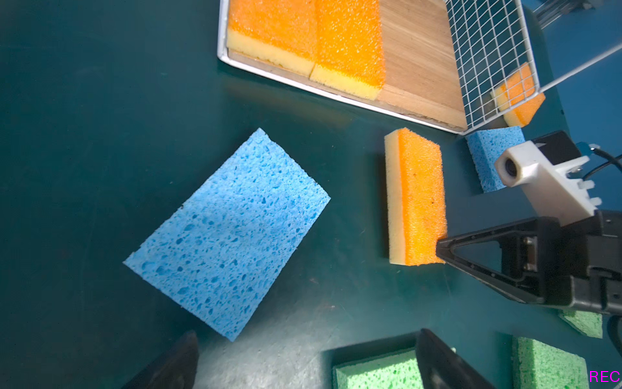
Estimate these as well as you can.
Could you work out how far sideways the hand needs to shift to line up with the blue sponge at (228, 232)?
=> left: 0.050 metres
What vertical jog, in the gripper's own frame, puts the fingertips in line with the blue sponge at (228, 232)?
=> up: 0.015 metres
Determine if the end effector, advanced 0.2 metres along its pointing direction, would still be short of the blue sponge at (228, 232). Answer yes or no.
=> no
